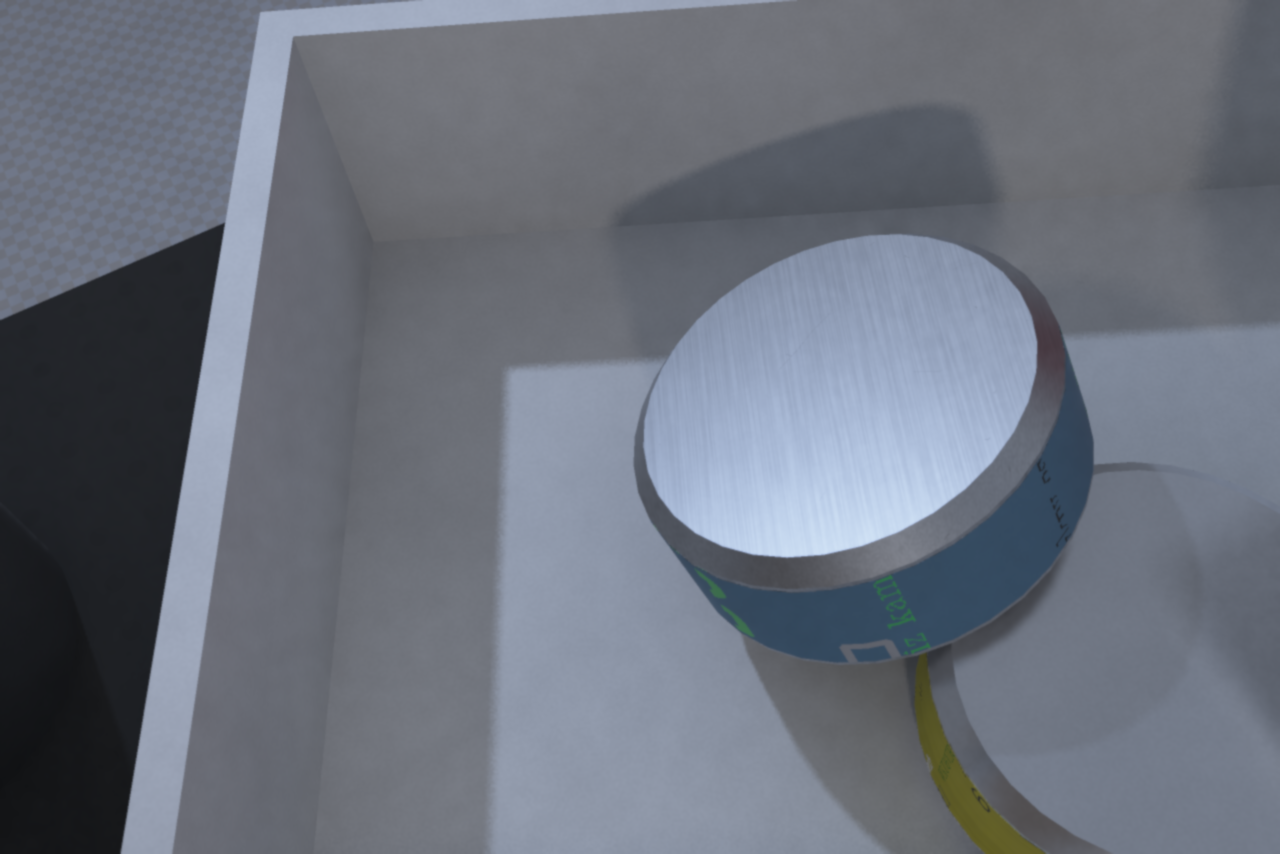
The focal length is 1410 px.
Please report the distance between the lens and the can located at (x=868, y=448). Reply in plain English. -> I'd estimate 25.2 cm.
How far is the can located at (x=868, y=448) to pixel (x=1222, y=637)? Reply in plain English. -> ~7.5 cm
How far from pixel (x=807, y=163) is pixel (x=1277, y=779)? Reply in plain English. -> About 17.3 cm, straight-line.
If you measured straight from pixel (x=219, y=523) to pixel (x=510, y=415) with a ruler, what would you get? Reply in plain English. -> They're about 10.2 cm apart.
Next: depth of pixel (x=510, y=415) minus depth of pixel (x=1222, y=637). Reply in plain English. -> 7.7 cm behind.
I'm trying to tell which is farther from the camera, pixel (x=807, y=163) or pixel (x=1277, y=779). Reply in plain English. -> That would be pixel (x=807, y=163).
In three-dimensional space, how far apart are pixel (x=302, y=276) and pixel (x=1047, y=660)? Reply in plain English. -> That's roughly 17.0 cm.
